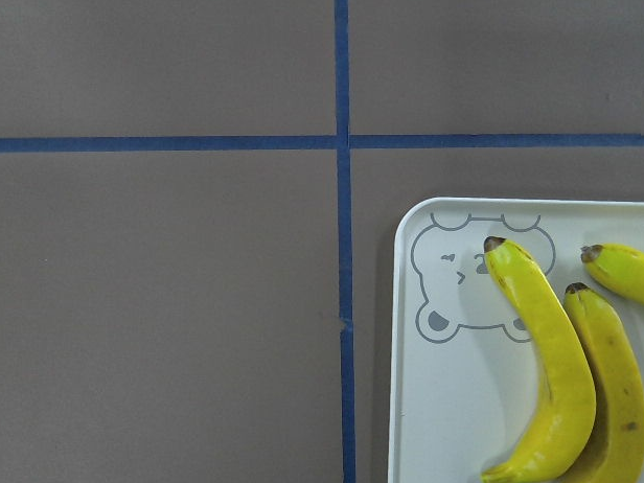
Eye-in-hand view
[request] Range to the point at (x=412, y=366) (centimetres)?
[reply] The depth is 37 centimetres.
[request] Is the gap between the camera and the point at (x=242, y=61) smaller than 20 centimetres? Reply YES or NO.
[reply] NO.
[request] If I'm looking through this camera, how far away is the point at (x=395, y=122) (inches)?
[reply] Its depth is about 14 inches.
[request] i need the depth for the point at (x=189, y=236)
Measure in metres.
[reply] That's 0.35 metres.
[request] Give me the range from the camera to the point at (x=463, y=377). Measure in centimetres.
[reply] That's 37 centimetres.
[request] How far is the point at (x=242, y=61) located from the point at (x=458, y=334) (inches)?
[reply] ~10 inches
